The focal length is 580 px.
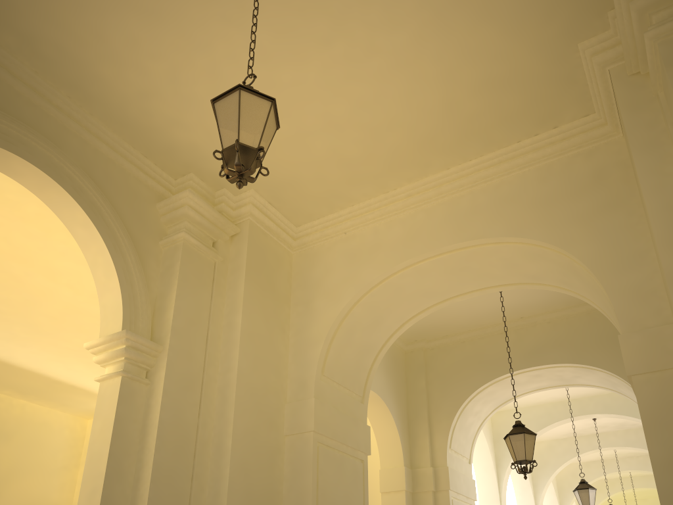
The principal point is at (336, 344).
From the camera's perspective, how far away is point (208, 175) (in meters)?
7.34

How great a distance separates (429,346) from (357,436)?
4.39 metres

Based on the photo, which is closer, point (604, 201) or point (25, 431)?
point (604, 201)

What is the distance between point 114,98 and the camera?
20.4 ft

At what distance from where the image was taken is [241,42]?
5.61m

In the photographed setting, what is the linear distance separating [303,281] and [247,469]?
2864 mm

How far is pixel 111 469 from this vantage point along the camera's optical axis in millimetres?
5723

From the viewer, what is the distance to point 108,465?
5.71 m

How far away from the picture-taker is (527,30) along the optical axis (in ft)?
18.0

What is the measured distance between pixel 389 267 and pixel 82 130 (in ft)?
12.8

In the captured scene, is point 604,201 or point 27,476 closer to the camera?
point 604,201

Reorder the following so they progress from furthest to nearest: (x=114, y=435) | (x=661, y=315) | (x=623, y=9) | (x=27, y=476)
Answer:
(x=27, y=476)
(x=114, y=435)
(x=661, y=315)
(x=623, y=9)

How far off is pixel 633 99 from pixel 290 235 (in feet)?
15.1

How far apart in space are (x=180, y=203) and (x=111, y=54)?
179cm

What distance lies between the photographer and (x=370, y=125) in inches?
259

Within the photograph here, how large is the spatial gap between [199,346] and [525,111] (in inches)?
180

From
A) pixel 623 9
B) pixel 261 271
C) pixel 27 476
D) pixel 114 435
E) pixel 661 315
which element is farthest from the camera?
pixel 27 476

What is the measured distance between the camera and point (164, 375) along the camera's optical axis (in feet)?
20.5

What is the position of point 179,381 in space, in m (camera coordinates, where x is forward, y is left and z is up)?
(6.43, 1.75, -0.42)

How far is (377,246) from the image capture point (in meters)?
7.66

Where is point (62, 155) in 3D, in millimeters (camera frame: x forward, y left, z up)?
(6075, 2889, 1992)

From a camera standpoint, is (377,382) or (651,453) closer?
(651,453)

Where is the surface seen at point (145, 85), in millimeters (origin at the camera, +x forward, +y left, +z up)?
(6076, 2015, 2735)
